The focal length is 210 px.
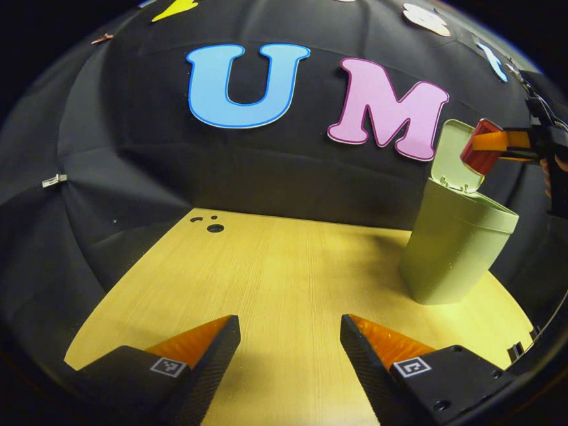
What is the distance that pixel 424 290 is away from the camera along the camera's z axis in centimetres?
35.6

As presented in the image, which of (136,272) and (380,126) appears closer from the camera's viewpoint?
(136,272)

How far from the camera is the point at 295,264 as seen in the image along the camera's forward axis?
50.1cm

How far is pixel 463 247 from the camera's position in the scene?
0.275m

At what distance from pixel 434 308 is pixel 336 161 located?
51.7 cm

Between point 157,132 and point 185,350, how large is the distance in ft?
2.205

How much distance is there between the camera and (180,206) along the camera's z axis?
0.702 metres

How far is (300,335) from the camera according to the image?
29.8 centimetres

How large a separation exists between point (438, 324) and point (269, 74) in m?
0.799

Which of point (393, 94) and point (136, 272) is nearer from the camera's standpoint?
point (136, 272)

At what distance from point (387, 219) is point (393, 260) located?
183 millimetres

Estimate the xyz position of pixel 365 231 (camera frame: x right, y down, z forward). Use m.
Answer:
(0.291, 0.073, 0.708)

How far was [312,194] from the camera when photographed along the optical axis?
65.0 centimetres

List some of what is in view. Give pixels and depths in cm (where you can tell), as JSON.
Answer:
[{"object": "wooden table", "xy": [285, 274], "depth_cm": 46.0}, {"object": "pale green desktop bin", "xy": [455, 247], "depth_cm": 28.6}, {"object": "red pop can", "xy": [479, 155]}]

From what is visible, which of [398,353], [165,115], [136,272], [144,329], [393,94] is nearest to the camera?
[398,353]

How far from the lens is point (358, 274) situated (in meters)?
0.477

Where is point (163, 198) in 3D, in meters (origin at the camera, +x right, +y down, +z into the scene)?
(-0.432, -0.064, 0.665)

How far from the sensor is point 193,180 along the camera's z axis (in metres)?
0.640
